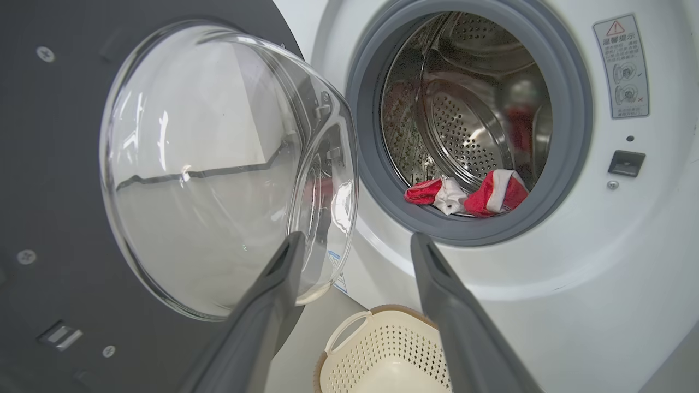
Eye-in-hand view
Taking depth into account, pixel (x=285, y=286) and pixel (x=195, y=174) are 17.0 cm apart.
Taking depth into account, pixel (x=359, y=37) and pixel (x=531, y=249) are 37.6 cm apart.
Taking depth into account, pixel (x=541, y=292) and pixel (x=378, y=93) are 40.0 cm apart.
In this image, the depth of pixel (x=119, y=325) is roughly 17.4 cm.
The depth of pixel (x=359, y=37) is 38.4 cm.
The camera is separated from pixel (x=378, y=93) by 47.8 cm.
The estimated depth of pixel (x=541, y=292) from the camera is 32.9 cm.
Measured from the camera, pixel (x=195, y=174) is 20.9 cm away.
